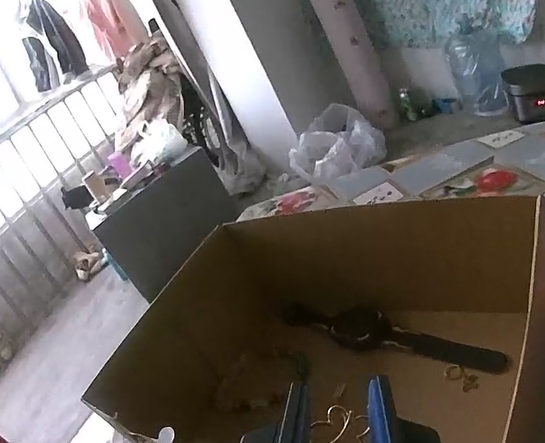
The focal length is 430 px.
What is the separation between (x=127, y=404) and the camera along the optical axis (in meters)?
0.319

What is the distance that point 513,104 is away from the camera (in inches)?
61.74

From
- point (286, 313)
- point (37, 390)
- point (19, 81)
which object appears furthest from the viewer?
point (19, 81)

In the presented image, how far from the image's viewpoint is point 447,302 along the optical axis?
334 millimetres

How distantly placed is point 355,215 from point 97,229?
1480mm

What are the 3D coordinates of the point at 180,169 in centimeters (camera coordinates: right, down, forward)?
(-37.8, -21.7, 173.4)

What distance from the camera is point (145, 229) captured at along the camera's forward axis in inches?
66.75

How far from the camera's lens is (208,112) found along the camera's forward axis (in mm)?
2122

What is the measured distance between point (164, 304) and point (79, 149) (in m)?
2.576

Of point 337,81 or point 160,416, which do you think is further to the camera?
point 337,81

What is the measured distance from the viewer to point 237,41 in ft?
6.017

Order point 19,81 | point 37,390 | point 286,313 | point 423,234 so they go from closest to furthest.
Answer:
point 423,234
point 286,313
point 37,390
point 19,81

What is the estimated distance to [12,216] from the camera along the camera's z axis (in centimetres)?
226.5

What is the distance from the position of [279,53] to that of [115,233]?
1.079 meters

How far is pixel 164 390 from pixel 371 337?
18.8 cm

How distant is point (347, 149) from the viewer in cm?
181.4

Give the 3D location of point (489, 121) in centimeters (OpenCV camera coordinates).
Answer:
(95.8, -48.5, 174.8)

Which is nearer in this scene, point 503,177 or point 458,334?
point 458,334

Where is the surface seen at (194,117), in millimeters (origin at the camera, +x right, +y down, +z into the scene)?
(-405, -538, 2158)

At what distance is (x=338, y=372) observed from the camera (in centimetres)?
35.1

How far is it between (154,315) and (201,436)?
120 millimetres

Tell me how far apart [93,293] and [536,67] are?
8.030 feet
